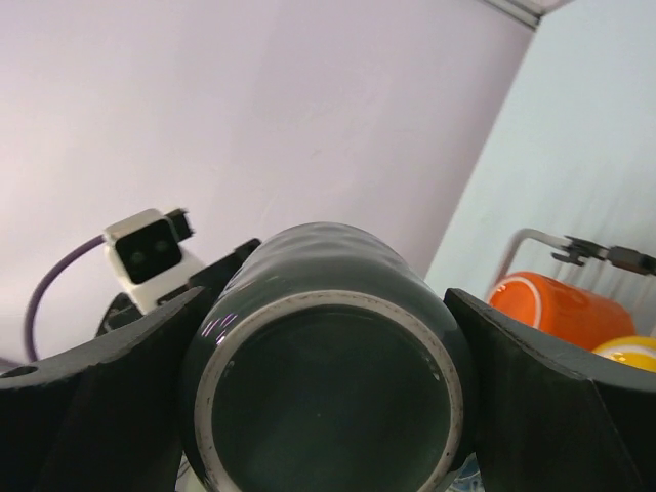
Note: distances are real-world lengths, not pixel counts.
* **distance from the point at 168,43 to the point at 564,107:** 64.8 centimeters
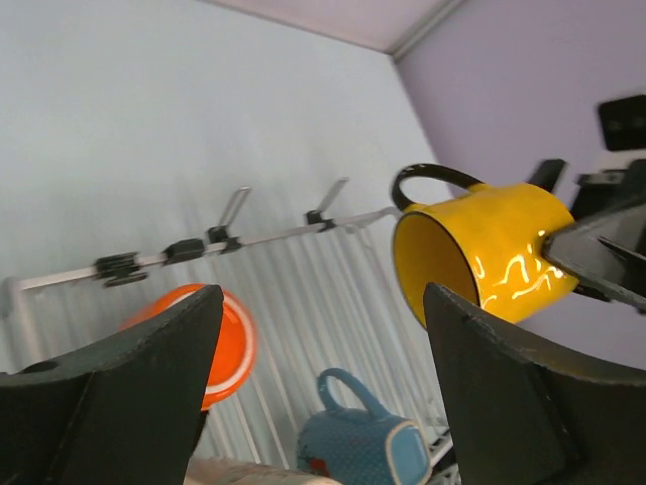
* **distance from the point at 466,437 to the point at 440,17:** 91.0 centimeters
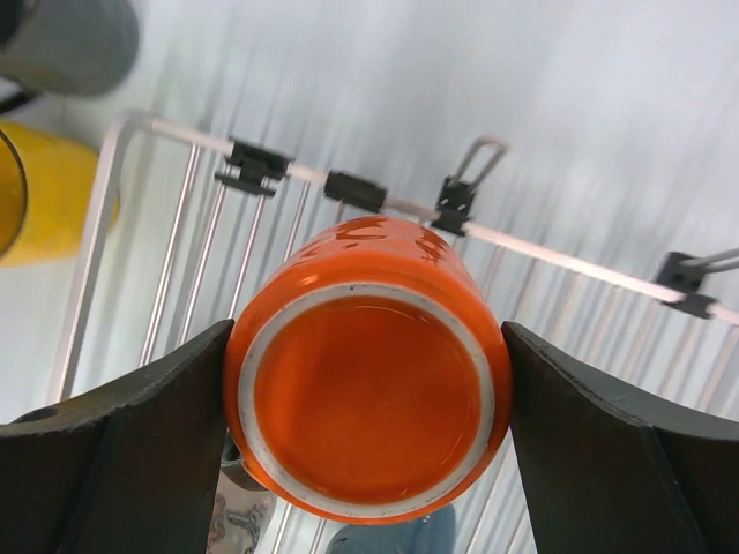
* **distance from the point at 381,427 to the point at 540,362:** 4.6 centimeters
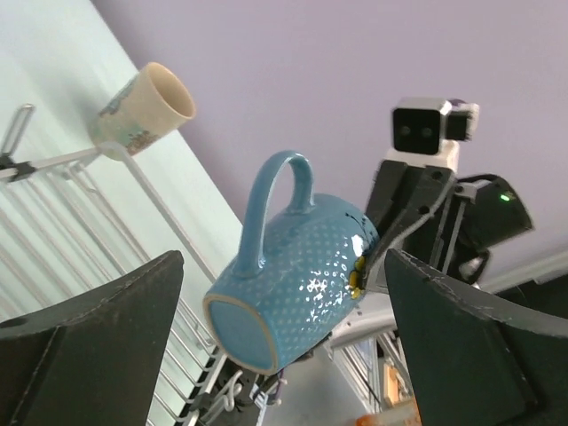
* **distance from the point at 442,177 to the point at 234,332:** 18.5 centimeters
